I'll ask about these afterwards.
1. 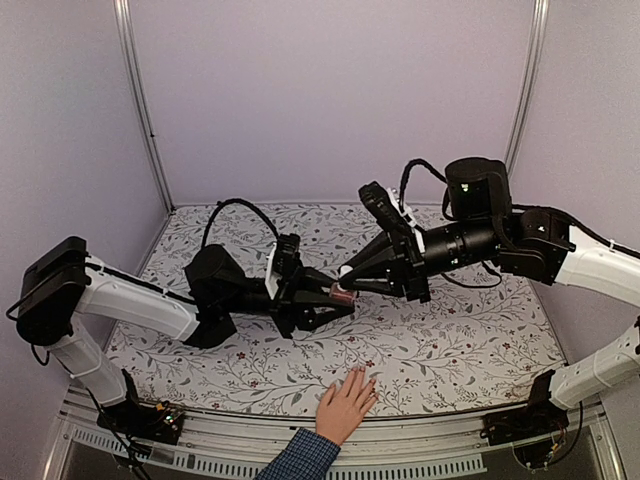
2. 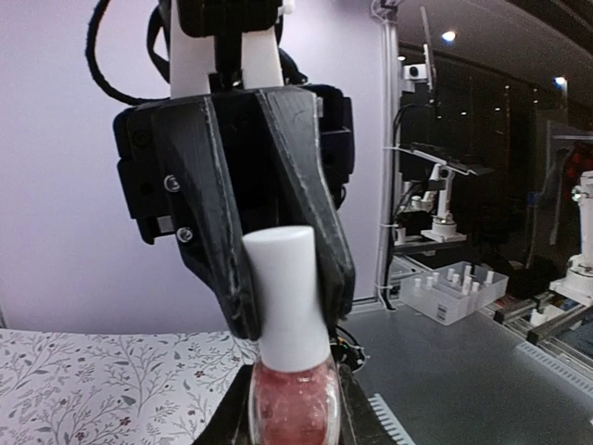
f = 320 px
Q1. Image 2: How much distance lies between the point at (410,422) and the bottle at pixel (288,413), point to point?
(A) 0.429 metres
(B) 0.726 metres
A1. A

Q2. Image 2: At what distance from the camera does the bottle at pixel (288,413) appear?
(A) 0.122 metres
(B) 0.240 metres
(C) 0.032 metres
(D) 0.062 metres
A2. D

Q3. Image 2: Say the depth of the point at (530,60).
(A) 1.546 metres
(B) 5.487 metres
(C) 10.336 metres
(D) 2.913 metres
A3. D

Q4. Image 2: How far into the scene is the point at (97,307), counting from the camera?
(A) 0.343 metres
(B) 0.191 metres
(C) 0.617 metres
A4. C

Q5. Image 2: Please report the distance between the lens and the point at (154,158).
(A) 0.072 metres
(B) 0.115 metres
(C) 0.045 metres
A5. B

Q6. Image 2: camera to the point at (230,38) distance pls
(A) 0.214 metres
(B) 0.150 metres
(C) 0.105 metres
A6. C

